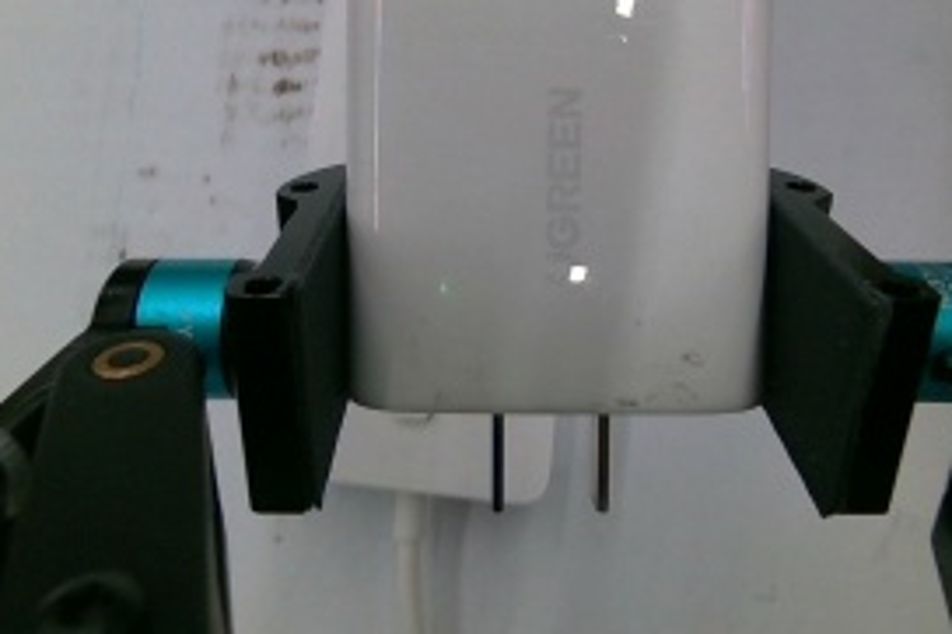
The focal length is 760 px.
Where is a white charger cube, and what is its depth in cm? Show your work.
Pixel: (561, 236)
Endpoints: (351, 185), (764, 185)
Size in the image = 764 - 351 = 413 px
Physical size ≈ 4.8 cm
Distance = focal length × physical size / size in the image = 760 × 4.8 / 413 = 8.8 cm
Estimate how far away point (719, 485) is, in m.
0.245
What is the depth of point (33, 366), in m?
0.275
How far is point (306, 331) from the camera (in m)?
0.075
